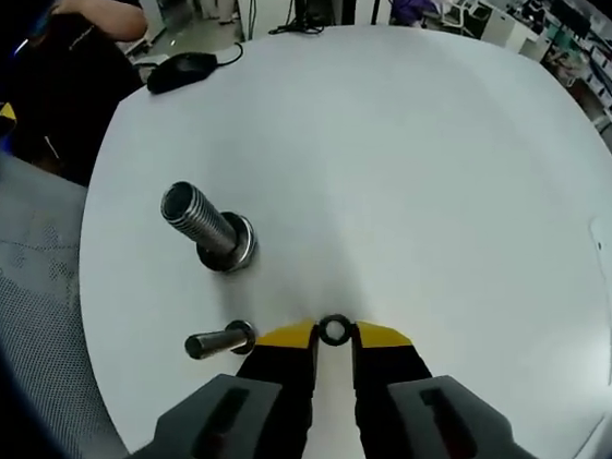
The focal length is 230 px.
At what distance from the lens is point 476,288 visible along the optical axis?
123 millimetres

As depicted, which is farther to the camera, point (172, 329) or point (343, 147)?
point (343, 147)

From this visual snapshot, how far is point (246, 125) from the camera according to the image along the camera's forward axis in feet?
0.606

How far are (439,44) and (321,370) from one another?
473 mm

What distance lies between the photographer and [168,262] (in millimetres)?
146

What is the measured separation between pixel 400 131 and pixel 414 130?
14 millimetres

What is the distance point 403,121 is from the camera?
17.6cm

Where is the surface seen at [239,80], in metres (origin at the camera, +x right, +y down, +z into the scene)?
(-0.080, -0.169, 0.216)

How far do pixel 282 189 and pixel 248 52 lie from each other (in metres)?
0.242

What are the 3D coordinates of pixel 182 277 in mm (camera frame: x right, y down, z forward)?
(-86, 33, 141)

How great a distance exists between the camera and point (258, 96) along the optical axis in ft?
0.655

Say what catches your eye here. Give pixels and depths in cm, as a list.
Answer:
- small washer (335, 329): 12.3 cm
- smaller bolt (219, 342): 8.4 cm

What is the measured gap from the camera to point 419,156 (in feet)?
0.530

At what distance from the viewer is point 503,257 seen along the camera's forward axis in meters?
0.127

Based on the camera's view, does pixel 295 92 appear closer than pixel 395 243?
No

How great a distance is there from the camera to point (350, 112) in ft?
0.596

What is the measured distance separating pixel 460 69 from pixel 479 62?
93 mm

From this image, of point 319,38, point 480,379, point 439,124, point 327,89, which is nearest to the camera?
point 480,379
